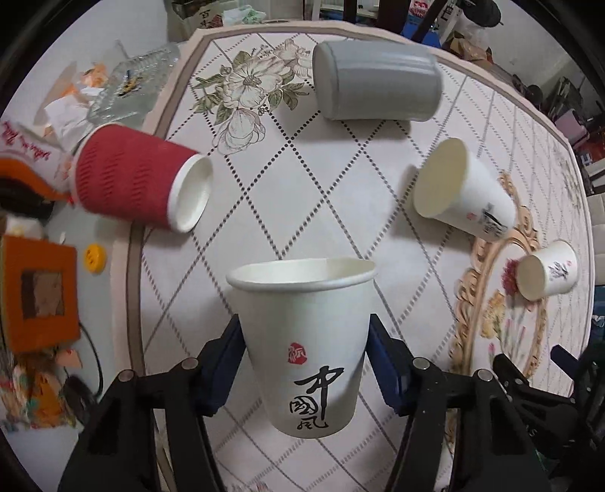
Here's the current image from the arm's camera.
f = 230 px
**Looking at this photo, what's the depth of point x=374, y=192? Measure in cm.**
19.5 cm

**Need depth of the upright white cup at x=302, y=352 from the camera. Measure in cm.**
8.2 cm

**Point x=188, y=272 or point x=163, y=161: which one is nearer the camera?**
Point x=163, y=161

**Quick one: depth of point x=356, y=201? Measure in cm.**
19.4 cm

